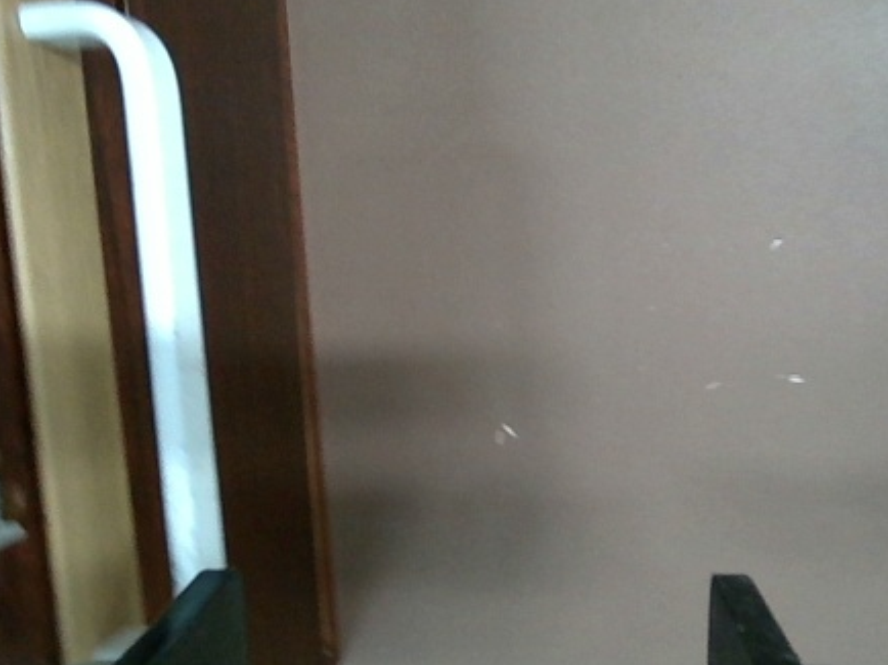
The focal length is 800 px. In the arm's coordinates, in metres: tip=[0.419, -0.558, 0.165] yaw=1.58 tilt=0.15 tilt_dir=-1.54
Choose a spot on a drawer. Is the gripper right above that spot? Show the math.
Drawer: at (60, 371)
Where the gripper would land: (562, 426)
Error right in the picture ≈ -0.105 m
Error up in the picture ≈ 0.049 m
Picture right, in the arm's axes = (cos(yaw), sin(yaw)) = (cos(1.58), sin(1.58)) = (-0.009, 1.000)
Picture up, in the arm's axes = (-sin(yaw), cos(yaw)) = (-1.000, -0.009)
Move = error right · picture right + error up · picture up = -0.105 · (-0.009, 1.000) + 0.049 · (-1.000, -0.009) = (-0.048, -0.105) m
New position = tip + move = (0.419, -0.558) + (-0.048, -0.105) = (0.371, -0.663) m
Distance to move = √((-0.048)² + (-0.105)²) = 0.115 m
Lined up (within 0.02 m)? 0.115 ≥ 0.02, so no
